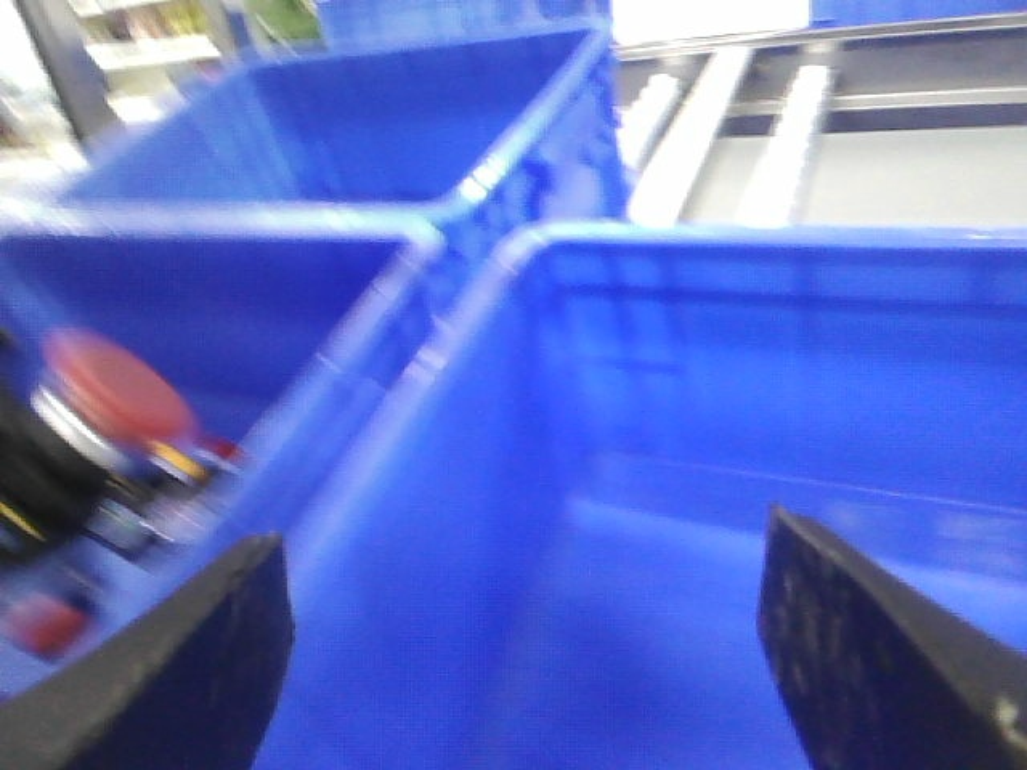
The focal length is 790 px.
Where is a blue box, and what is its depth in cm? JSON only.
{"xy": [478, 137], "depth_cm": 77.0}
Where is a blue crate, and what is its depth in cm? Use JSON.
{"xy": [525, 562], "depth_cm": 42.2}
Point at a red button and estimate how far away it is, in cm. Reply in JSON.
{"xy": [113, 389], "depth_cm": 21.7}
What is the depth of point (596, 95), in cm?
62.7
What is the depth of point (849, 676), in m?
0.090
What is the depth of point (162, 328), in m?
0.610
